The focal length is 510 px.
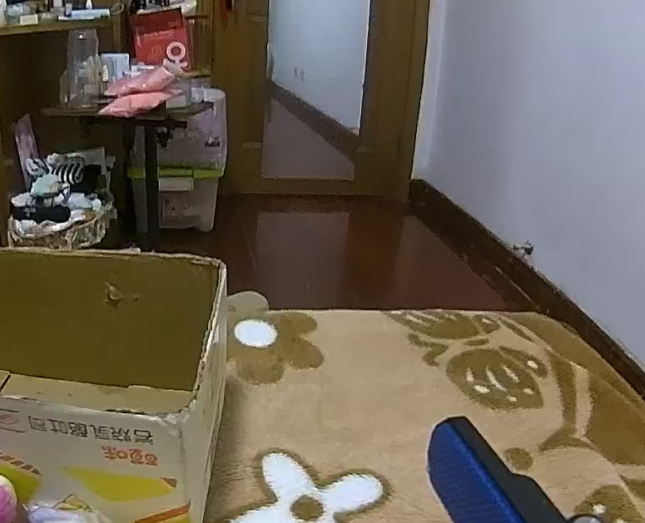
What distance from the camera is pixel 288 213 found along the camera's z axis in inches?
77.36

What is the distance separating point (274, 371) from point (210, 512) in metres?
0.138

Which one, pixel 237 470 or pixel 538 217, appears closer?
pixel 237 470

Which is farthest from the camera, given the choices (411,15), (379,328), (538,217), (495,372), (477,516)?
(411,15)

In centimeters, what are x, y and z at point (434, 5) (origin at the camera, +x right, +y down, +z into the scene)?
(50.2, -103.6, 190.0)

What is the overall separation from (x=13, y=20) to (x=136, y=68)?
0.357 meters

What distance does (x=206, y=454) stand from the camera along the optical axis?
0.851 feet

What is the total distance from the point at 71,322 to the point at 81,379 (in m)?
0.052

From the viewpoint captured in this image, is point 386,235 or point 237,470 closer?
point 237,470

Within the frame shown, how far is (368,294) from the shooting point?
4.918 ft

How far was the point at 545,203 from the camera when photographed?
4.826 feet

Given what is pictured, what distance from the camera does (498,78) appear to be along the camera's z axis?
1.638m

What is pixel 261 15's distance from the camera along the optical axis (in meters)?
1.733

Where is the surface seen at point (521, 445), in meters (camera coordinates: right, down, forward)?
(0.150, 0.129, 0.338)

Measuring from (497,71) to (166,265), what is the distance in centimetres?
164.7

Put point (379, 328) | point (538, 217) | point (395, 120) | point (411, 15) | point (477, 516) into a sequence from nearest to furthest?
point (477, 516)
point (379, 328)
point (538, 217)
point (411, 15)
point (395, 120)

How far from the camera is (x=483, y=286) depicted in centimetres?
165.4

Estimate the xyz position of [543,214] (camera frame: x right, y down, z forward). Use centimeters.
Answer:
(69.2, -14.3, 149.1)

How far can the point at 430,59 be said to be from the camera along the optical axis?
6.557 ft

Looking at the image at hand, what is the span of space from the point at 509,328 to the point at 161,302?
34.3 cm

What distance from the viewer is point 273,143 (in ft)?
6.638

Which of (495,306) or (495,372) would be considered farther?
(495,306)

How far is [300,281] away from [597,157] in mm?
935
